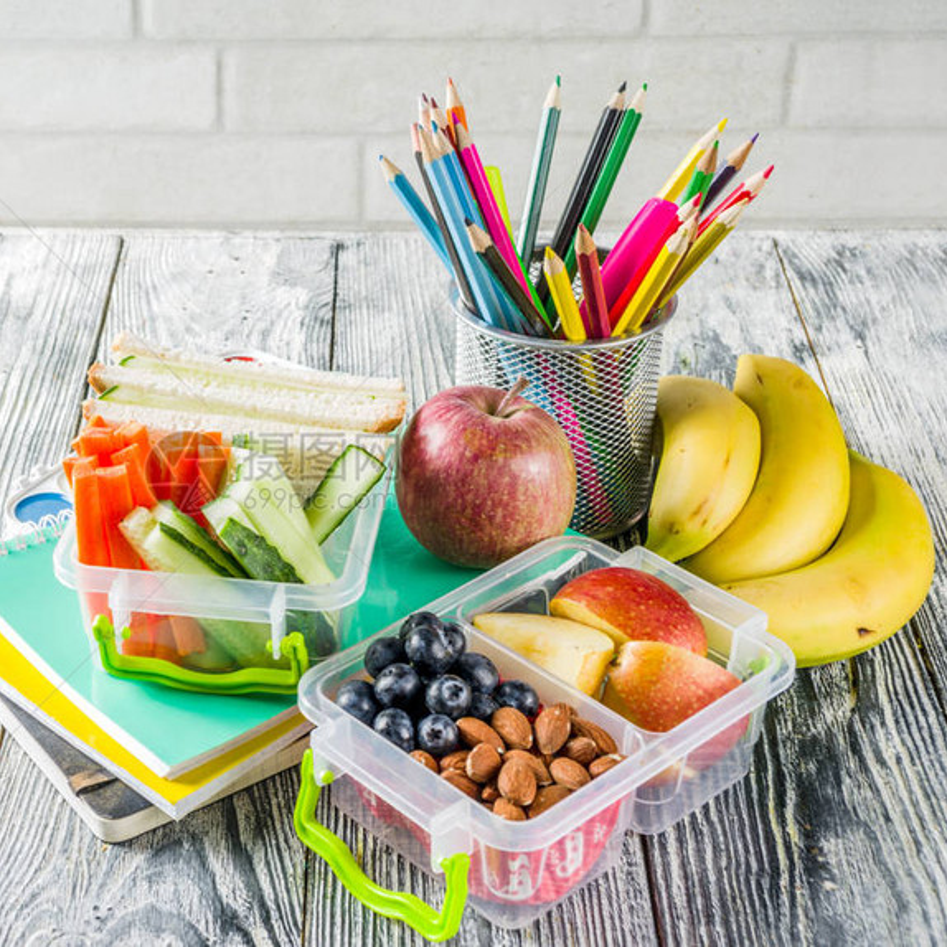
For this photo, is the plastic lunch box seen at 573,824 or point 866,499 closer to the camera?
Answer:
the plastic lunch box seen at 573,824
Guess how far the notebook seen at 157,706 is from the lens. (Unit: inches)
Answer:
33.2 inches
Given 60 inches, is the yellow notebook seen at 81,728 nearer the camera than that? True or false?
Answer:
true
